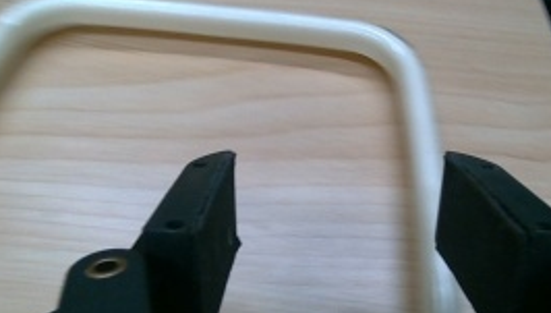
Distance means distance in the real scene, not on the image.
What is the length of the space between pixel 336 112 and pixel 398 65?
2.9 cm

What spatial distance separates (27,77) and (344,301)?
0.461 feet

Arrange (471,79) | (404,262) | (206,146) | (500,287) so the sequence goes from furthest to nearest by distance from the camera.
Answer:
(471,79)
(206,146)
(404,262)
(500,287)

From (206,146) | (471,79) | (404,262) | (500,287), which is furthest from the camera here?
(471,79)

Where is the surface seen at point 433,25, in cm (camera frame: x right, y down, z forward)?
(7.2, -5.9, 19.9)

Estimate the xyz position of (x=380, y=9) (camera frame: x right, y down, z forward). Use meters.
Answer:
(0.048, -0.068, 0.204)

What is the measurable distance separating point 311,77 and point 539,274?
12.4cm

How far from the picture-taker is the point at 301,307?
0.415 ft

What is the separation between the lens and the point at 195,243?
0.069 metres

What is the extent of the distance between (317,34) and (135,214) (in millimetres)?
97

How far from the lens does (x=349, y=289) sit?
13.0 cm

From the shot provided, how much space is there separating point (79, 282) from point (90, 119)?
0.366 feet

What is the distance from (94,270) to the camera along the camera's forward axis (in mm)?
66

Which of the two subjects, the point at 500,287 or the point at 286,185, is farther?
the point at 286,185

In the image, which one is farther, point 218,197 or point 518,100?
point 518,100

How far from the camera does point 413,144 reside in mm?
152

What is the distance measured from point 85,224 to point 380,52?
120 mm

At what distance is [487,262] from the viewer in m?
0.076

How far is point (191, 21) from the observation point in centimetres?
18.2

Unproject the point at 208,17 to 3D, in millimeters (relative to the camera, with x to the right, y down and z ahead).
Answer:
(-26, -55, 180)

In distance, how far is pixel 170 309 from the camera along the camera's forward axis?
0.234 feet

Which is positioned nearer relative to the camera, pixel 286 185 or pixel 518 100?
pixel 286 185

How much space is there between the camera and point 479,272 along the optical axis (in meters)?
0.079
